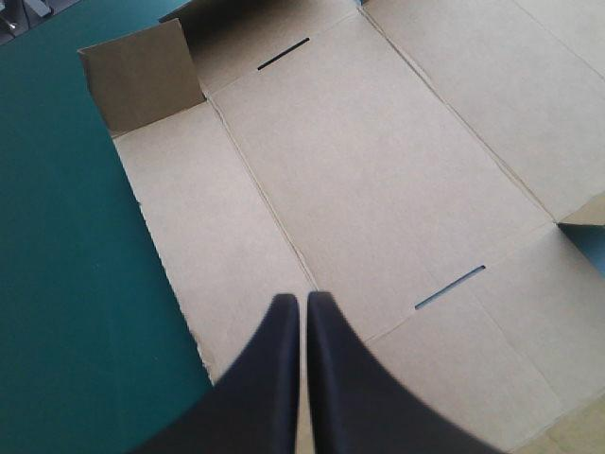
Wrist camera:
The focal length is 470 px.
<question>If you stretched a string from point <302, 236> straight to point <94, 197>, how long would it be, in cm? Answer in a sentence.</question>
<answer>The actual distance between point <302, 236> and point <94, 197> is close to 22.1 cm.</answer>
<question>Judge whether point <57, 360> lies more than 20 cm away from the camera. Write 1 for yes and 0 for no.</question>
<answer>1</answer>
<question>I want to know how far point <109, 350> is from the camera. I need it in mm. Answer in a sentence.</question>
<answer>From the lens, point <109, 350> is about 401 mm away.</answer>
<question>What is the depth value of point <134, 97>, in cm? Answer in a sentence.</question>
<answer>The range from the camera to point <134, 97> is 45.6 cm.</answer>
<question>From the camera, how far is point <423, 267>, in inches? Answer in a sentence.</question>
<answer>The z-distance from the camera to point <423, 267> is 14.2 in.</answer>
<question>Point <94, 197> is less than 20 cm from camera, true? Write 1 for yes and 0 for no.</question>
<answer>0</answer>
